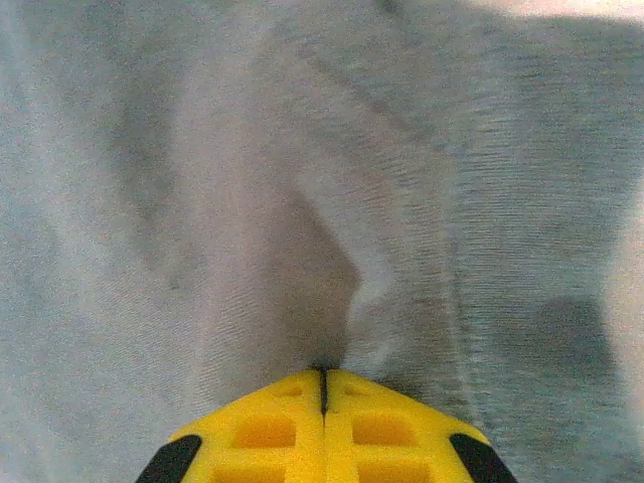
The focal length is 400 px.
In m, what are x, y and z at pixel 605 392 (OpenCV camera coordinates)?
(0.052, 0.027, 0.071)

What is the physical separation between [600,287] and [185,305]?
0.098 meters

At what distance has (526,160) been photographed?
0.065 m

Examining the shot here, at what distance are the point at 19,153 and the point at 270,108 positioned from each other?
0.320 feet

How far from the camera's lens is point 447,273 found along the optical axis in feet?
0.252

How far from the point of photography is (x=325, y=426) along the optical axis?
6.6 centimetres

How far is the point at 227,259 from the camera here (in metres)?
0.101

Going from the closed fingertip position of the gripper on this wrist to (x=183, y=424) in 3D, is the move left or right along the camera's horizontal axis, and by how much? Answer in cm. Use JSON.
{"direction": "left", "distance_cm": 4.6}

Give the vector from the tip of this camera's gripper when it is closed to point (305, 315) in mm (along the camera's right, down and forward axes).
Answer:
(-4, -18, 2)

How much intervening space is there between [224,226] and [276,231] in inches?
0.59

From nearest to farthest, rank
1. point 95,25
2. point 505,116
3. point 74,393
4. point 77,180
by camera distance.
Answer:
point 505,116 → point 95,25 → point 77,180 → point 74,393

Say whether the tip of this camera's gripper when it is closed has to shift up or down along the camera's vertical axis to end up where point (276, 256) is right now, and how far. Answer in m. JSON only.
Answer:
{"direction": "up", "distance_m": 0.032}

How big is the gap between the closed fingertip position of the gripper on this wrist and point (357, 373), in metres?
0.009

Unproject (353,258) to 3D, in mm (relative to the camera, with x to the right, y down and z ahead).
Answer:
(8, 3, 85)

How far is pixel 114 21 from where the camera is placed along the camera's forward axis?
0.095 metres

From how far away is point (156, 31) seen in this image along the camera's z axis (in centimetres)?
9.0

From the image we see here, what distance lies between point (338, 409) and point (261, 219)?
1.76 inches

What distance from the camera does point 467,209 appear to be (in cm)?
7.2

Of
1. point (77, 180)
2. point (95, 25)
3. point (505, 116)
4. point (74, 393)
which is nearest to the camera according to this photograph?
point (505, 116)

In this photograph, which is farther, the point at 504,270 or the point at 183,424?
the point at 183,424

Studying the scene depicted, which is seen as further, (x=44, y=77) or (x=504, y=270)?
(x=44, y=77)

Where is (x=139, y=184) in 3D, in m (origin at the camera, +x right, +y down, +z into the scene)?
(-0.048, -0.016, 0.107)

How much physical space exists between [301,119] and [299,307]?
0.043m

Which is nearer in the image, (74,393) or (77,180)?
(77,180)

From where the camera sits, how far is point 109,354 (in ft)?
0.454

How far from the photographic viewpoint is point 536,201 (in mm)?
67
